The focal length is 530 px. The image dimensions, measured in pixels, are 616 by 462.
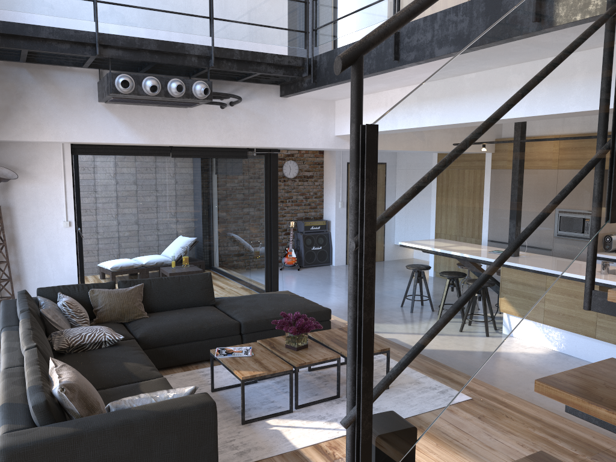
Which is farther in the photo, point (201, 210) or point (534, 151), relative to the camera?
point (201, 210)

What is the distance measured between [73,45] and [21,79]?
32.5 inches

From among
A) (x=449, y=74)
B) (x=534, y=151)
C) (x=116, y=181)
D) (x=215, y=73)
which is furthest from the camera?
(x=116, y=181)

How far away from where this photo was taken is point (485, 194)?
1.17 meters

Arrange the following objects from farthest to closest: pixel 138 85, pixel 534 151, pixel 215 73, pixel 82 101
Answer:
pixel 215 73
pixel 82 101
pixel 138 85
pixel 534 151

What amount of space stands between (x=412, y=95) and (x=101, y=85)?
5.02 m

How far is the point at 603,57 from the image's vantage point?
1.32m

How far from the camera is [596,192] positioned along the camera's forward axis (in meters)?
1.37

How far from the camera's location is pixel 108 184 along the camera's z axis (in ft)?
22.3

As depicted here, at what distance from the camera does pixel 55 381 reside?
2.82 m

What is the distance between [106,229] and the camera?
22.5 ft

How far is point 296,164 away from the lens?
10.8 m

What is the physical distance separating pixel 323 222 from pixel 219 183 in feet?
13.6

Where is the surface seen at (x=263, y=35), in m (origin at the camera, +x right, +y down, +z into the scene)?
(-0.47, -2.13, 5.59)

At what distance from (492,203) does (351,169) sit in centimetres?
36

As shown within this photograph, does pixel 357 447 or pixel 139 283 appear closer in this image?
pixel 357 447

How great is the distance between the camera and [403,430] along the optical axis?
1131mm

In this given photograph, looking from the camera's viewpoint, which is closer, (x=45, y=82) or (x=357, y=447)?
(x=357, y=447)

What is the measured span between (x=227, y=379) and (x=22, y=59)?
3.55 meters

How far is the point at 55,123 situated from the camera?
17.7 feet

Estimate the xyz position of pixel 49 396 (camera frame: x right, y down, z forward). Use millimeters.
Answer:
(-1275, 775, 2626)

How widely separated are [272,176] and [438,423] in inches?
169

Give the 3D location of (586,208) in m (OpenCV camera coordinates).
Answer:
(0.71, -0.08, 1.36)
